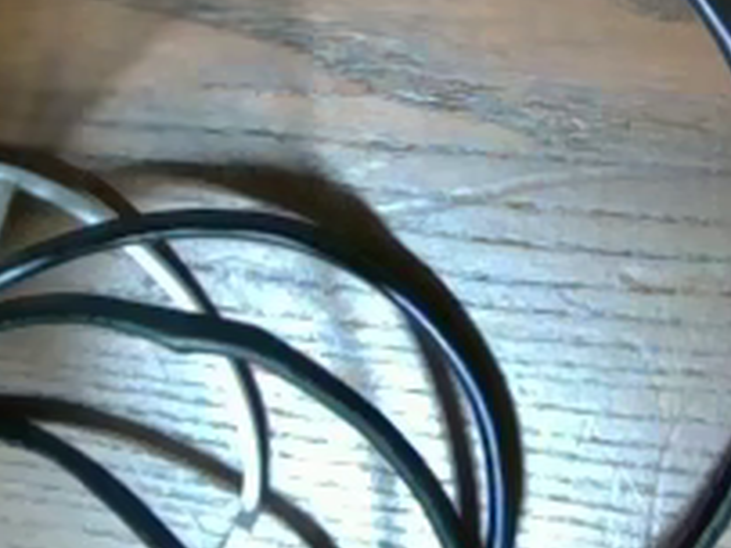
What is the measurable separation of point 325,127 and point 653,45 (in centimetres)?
4.9

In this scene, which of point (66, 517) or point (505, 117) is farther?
point (66, 517)

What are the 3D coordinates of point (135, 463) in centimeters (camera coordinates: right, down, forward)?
(-4.1, 3.3, 20.6)

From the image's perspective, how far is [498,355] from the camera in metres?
0.183

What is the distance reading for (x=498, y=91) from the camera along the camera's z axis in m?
0.168

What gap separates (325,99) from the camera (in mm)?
174

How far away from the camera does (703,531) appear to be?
0.605 feet

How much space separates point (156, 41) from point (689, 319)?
90mm

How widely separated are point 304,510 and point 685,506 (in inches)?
2.46

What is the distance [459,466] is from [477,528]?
1.1 cm

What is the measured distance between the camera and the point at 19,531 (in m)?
0.218

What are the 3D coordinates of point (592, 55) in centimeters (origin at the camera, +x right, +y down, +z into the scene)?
(3.1, -3.0, 16.3)

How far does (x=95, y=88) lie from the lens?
0.595ft

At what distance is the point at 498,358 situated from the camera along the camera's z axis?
0.184 m

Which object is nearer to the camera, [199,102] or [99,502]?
[199,102]

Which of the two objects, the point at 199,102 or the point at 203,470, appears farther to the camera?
the point at 203,470

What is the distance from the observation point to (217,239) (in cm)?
18.7

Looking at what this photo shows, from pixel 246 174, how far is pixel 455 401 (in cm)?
4.9

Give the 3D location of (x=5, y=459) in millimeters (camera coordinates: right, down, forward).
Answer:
(-66, 34, 212)

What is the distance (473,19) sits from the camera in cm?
16.5

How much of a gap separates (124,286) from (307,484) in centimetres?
4.6
